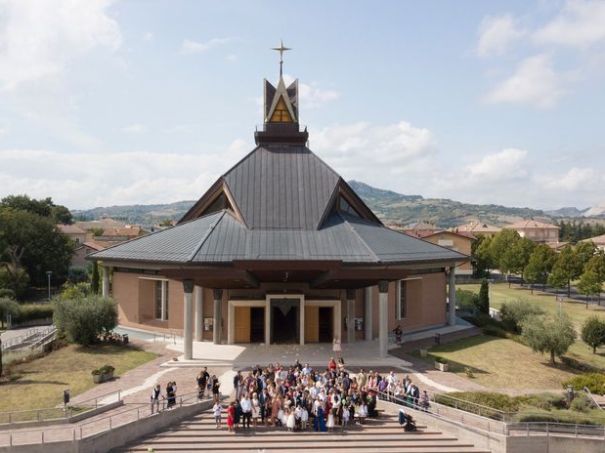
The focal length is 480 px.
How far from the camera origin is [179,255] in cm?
3339

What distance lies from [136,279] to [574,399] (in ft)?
102

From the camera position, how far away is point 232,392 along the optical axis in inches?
950

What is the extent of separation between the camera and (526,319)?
3703 cm

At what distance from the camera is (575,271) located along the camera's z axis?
6659 cm

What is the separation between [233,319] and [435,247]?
18474 millimetres

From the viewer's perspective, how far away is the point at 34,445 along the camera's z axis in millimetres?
17614

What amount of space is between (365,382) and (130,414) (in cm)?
1082

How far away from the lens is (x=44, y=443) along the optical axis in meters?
17.7

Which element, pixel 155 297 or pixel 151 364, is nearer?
pixel 151 364

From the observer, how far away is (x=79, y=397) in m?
23.4

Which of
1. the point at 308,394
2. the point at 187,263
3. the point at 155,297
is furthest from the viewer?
the point at 155,297

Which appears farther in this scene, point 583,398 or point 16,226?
point 16,226

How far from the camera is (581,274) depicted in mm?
66340

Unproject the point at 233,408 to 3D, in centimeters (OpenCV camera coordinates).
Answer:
(-293, 769, 2025)

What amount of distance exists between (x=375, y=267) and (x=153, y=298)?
1893cm

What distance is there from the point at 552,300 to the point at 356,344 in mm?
44377

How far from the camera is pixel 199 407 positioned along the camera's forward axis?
72.7 feet

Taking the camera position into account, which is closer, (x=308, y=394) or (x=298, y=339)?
(x=308, y=394)

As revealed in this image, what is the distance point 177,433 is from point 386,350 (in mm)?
15268

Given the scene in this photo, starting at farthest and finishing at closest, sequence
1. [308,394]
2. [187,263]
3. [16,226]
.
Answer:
[16,226] > [187,263] > [308,394]

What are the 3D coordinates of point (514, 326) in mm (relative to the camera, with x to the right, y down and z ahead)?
(17704, 8364, 40096)

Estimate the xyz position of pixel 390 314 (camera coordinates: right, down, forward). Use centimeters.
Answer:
(711, 715, 3884)
